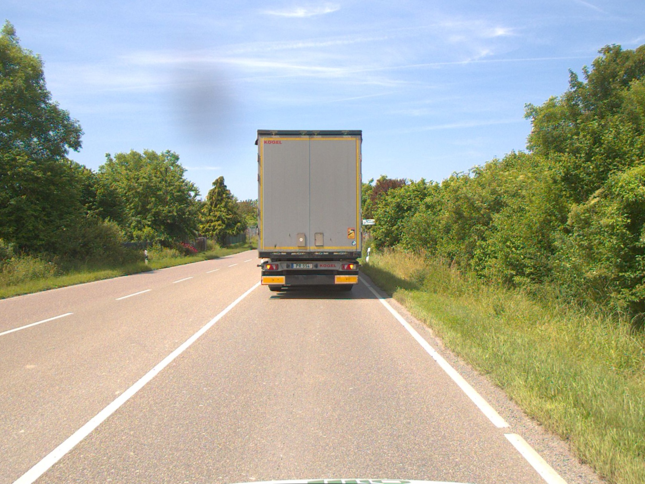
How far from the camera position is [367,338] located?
9933 mm

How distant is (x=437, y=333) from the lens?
10052 millimetres

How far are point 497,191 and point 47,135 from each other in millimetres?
19627

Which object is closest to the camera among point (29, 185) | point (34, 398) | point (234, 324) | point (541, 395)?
point (541, 395)

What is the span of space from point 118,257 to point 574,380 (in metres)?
30.4

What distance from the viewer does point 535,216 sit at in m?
16.1

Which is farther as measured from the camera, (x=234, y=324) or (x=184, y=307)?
(x=184, y=307)

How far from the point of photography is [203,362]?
7.93m

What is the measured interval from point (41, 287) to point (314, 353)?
1515 centimetres

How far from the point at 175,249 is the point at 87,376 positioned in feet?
136

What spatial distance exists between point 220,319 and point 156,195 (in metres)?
37.3

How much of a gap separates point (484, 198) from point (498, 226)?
3.53 m

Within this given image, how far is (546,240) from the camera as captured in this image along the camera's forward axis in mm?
16469

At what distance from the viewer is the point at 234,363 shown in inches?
312

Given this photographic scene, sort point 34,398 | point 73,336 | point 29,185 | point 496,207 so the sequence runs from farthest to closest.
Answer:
point 29,185 > point 496,207 > point 73,336 > point 34,398

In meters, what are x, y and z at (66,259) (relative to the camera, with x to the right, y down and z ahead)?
(-10.76, 0.70, 27.43)

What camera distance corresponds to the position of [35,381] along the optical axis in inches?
275

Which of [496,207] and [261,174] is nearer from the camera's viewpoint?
[261,174]

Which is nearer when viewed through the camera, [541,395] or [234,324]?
[541,395]

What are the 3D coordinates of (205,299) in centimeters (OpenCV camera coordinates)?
(-294, 136, 1633)

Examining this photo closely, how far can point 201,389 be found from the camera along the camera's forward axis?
6630mm

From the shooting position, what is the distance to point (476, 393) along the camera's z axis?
6.42 meters

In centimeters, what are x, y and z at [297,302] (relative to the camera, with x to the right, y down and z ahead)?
(-59, 135, 1518)
